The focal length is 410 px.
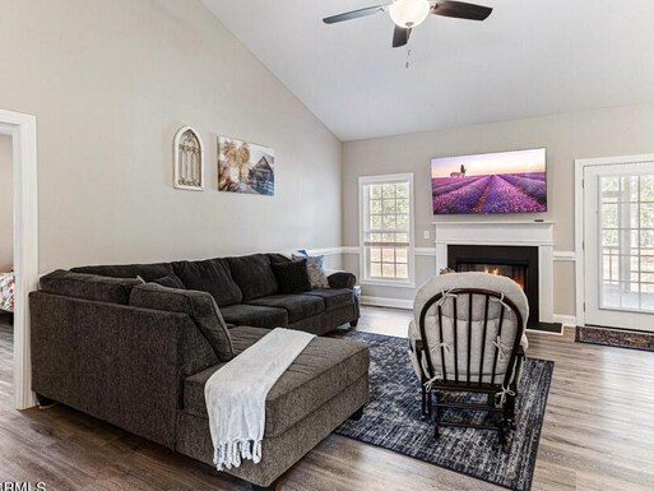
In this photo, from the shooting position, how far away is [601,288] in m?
5.05

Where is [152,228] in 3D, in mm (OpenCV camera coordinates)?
(-1697, -163, 4040)

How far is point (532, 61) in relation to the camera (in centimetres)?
451

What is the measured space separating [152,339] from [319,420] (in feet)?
3.28

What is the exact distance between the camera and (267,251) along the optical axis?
548 cm

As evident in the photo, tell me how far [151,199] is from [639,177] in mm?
5446

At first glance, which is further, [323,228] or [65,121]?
[323,228]

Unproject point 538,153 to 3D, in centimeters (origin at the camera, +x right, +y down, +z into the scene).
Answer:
(273, -119, 527)

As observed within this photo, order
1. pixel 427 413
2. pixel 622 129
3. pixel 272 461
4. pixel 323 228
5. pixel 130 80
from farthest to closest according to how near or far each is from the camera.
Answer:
pixel 323 228
pixel 622 129
pixel 130 80
pixel 427 413
pixel 272 461

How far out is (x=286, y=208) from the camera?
581 cm

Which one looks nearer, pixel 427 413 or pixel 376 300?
pixel 427 413

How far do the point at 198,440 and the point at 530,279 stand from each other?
4.67 m

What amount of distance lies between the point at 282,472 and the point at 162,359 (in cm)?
83

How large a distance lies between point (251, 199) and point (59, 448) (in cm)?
332

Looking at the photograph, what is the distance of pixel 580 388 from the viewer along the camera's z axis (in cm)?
329

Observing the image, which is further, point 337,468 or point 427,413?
point 427,413

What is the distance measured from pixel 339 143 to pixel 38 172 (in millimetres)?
4720

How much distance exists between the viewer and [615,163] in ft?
16.1

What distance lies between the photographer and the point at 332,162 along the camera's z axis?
269 inches

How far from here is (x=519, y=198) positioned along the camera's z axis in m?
5.40

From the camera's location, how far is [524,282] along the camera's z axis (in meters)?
5.43

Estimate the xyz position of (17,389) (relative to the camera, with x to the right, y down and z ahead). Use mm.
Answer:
(-2283, 1060, 3096)

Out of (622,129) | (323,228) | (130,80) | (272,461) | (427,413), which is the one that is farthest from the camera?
(323,228)
